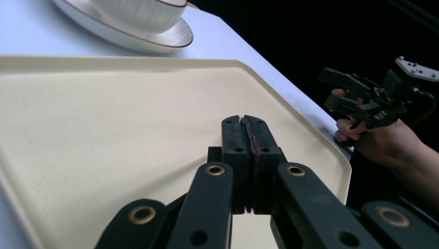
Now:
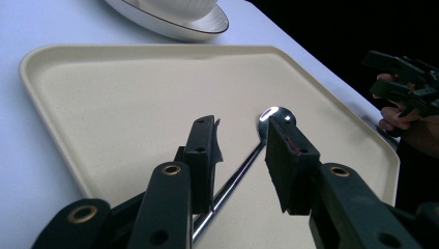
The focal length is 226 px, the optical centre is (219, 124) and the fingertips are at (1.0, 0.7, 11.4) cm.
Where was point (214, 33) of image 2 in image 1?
[178, 47]
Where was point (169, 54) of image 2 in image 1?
[129, 66]
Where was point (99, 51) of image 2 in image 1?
[50, 62]
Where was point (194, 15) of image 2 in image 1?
[156, 28]
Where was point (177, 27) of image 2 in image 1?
[139, 40]
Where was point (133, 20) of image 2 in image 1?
[92, 31]
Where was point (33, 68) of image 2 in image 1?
out of view
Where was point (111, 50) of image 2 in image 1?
[64, 61]
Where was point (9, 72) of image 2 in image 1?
out of view
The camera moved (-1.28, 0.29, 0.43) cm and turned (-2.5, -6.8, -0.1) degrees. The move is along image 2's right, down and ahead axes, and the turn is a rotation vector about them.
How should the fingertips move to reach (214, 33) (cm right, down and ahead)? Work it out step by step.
In image 1: (178, 47)
Lens distortion: small
With the camera's turn undone = (178, 47) rotated by (2.5, 6.8, 0.1) degrees = (205, 37)
Parallax in x = 205 - 214 = -9 px, too small to triangulate
Estimated depth ≈ 27.0 cm
Right of the camera = (x - centre x) · depth / focal length = (214 - 219) · 27.0 / 226 = -0.6 cm
Down from the camera = (y - centre y) · depth / focal length = (33 - 124) · 27.0 / 226 = -10.9 cm
Offset = (right, down, depth) - fingertips = (-0.6, -10.9, 27.0) - (1.0, 0.7, 11.4) = (-1.6, -11.6, 15.6) cm
Would closing now pinch that exact spot? no
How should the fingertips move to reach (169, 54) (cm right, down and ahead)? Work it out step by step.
In image 1: (129, 66)
Lens distortion: small
With the camera's turn undone = (129, 66) rotated by (2.5, 6.8, 0.1) degrees = (158, 58)
Parallax in x = 158 - 169 = -11 px
Pixels from centre = 158 - 219 = -61 px
Depth = (focal length · move right - pixels from centre · move ahead) / parallax = (226 · (-1.28) - (-61) · 0.43) / (-11) = (-289.28 - (-26.23)) / (-11) = -263.05 / (-11) = 23.9 cm
Right of the camera = (x - centre x) · depth / focal length = (169 - 219) · 23.9 / 226 = -5.3 cm
Down from the camera = (y - centre y) · depth / focal length = (54 - 124) · 23.9 / 226 = -7.4 cm
Offset = (right, down, depth) - fingertips = (-5.3, -7.4, 23.9) - (1.0, 0.7, 11.4) = (-6.3, -8.1, 12.5) cm
Would closing now pinch that exact spot? no
